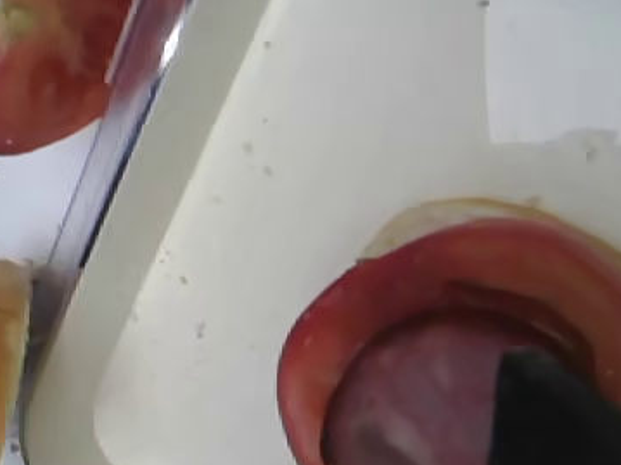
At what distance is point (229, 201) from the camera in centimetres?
25.5

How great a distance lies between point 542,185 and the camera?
0.695 ft

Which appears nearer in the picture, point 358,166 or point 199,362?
point 358,166

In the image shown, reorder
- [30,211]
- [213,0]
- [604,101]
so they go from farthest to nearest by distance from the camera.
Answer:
[30,211] > [213,0] > [604,101]

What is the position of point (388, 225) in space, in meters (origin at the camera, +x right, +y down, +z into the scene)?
(0.020, -0.002, 0.224)

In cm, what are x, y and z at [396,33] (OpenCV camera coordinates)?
(2.2, -5.2, 22.0)

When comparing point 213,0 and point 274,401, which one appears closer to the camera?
point 213,0

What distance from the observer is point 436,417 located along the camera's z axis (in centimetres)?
19.3

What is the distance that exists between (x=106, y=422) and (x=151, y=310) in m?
0.049

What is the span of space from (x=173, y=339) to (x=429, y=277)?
0.350ft

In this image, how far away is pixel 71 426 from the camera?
29.2cm

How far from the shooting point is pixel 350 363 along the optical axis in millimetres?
201

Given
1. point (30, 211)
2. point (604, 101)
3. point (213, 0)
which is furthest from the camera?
point (30, 211)

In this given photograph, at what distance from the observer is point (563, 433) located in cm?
10.1

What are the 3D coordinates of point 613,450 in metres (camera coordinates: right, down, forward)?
(0.031, 0.022, 0.093)

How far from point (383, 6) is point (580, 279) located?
85mm

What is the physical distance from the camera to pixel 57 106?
239 mm

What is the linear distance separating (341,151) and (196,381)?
9.3 cm

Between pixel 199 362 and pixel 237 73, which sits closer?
pixel 237 73

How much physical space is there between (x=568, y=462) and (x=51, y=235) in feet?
0.760

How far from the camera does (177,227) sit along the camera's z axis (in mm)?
266

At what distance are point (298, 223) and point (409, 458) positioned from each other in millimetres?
76

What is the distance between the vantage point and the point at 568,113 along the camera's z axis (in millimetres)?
206
